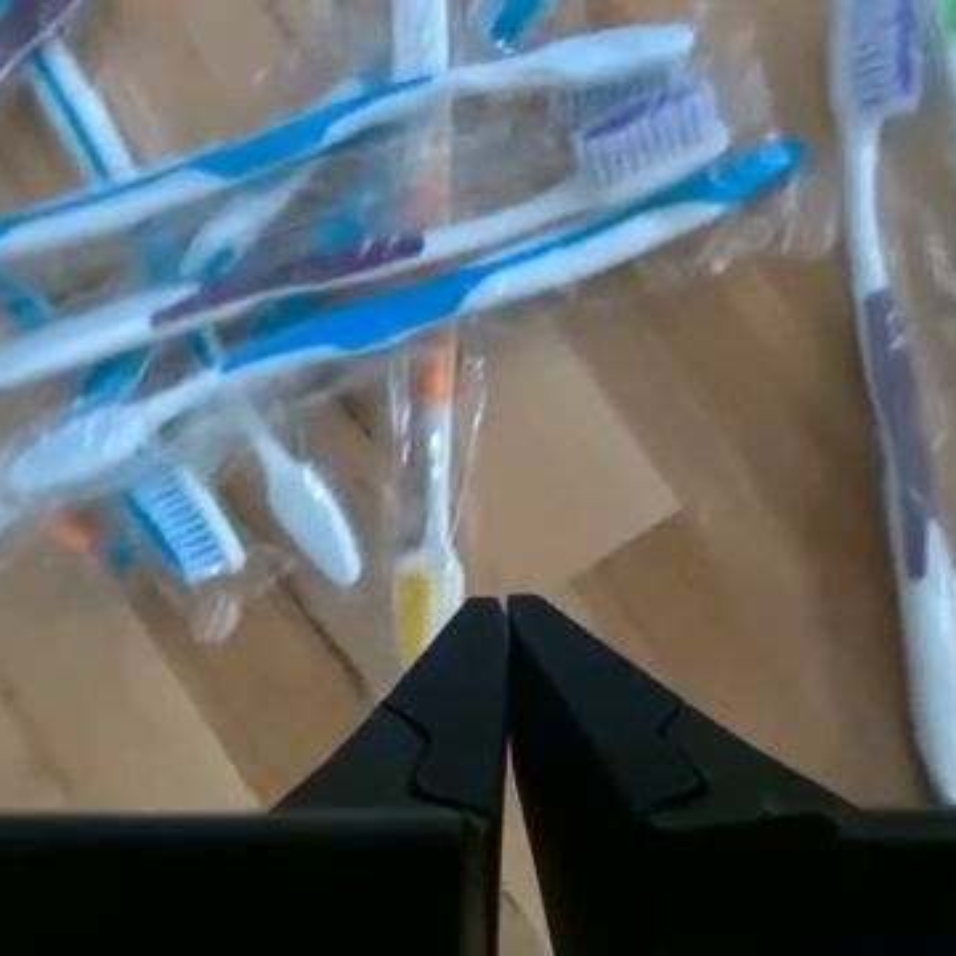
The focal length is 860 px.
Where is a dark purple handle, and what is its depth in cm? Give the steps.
Location: (890, 375)
Endpoints: (877, 293), (925, 571)
Span in the image = sqrt((925 - 877)^2 + (571 - 293)^2) = 282 px
True span ≈ 5.6 cm
Depth = focal length * true span / span in the image = 860 * 5.6 / 282 = 17.1 cm
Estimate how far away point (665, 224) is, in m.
0.172
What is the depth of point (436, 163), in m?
0.176
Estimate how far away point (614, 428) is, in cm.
19.0
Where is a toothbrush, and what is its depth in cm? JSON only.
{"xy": [596, 57], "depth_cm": 17.0}
